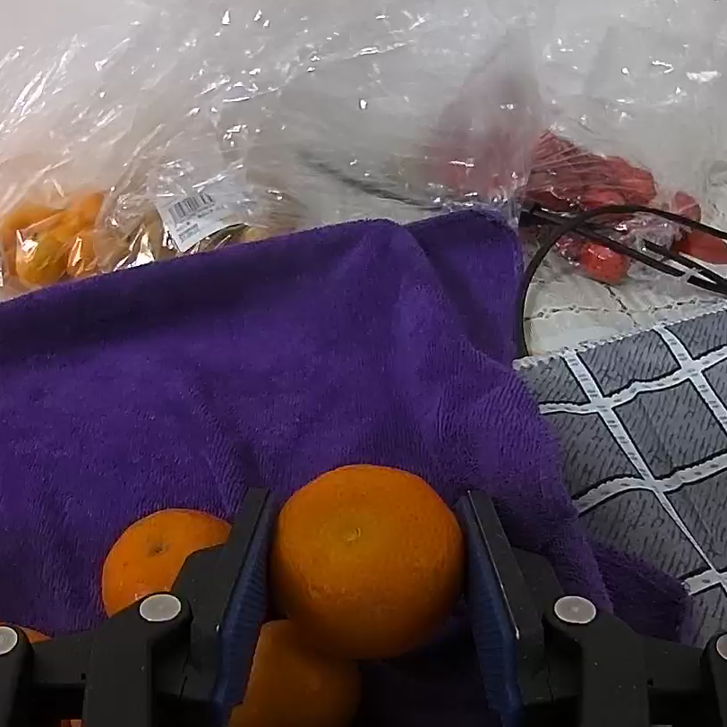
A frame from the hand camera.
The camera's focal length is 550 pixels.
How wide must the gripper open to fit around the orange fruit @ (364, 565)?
3.7 cm
